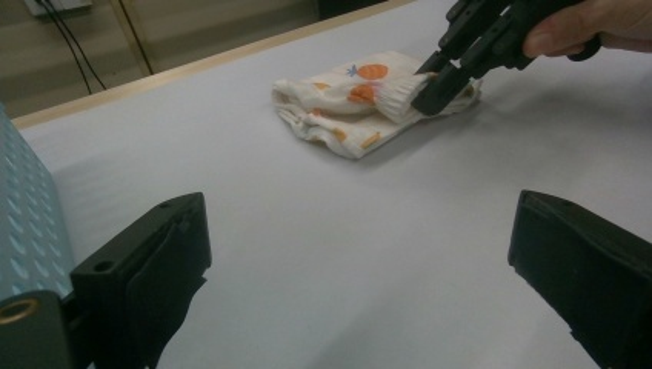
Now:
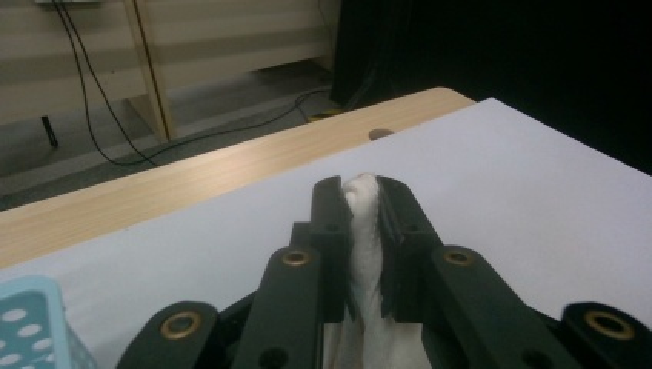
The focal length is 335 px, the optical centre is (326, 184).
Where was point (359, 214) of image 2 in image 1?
moved
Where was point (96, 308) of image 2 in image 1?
[57, 154]
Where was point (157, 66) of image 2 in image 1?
[153, 62]
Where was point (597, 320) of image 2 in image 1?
on the gripper
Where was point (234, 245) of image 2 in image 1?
[180, 107]
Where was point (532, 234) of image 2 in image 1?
hidden
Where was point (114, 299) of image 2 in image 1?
[73, 148]
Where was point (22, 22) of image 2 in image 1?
[25, 36]
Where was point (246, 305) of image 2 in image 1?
on the gripper
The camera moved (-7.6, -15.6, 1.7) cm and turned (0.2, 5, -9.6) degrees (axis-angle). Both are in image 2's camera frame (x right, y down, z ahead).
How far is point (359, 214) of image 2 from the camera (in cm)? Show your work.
Match in image 1: it moved, so can't triangulate
Depth: about 9.2 cm
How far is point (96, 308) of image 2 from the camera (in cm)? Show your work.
Match in image 1: (57, 154)
Lens distortion: small
Corrected for the turn = (57, 154) rotated by (-0.2, -5, 9.6) degrees = (15, 102)
Shift in y = 102 - 308 = -206 px
Pixels from centre = 102 - 184 = -82 px
Depth = (focal length * move down - pixels from centre * move ahead) / shift = (335 * (-15.6) - (-82) * 1.7) / (-206) = (-5226 - (-139.4)) / (-206) = -5086.6 / (-206) = 24.7 cm
